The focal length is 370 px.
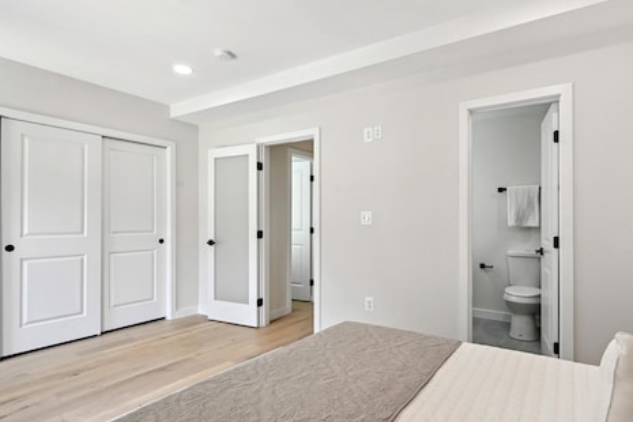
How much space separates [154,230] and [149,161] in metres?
0.77

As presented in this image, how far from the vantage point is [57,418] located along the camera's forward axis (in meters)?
2.20

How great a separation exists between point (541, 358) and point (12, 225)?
3.96 m

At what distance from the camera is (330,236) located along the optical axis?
3.46m

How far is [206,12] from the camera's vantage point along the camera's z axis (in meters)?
2.49

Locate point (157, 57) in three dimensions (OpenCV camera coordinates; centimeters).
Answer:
(-128, -124, 318)

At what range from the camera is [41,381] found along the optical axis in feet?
8.91

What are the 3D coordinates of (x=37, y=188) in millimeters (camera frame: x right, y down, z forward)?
(-2407, -184, 3446)

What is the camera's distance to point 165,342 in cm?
352

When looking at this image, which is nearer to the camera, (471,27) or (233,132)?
(471,27)

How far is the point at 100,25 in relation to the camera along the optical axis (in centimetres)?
270

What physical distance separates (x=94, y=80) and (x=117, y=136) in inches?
21.1

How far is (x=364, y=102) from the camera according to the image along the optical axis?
10.7 feet

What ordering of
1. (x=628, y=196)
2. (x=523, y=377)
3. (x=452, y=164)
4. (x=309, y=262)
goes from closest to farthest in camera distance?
(x=523, y=377), (x=628, y=196), (x=452, y=164), (x=309, y=262)

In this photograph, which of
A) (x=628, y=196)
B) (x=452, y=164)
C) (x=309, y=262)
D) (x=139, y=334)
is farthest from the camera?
(x=309, y=262)

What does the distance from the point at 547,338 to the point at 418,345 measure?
5.23 ft

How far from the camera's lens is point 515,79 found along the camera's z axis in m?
2.50

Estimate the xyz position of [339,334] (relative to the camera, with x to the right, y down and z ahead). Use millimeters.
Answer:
(123, 619, 1799)

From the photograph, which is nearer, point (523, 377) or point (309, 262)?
point (523, 377)

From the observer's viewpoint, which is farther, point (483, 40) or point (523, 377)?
point (483, 40)

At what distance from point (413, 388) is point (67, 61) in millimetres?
3699

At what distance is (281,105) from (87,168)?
1942 mm

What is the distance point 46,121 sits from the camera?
350 centimetres
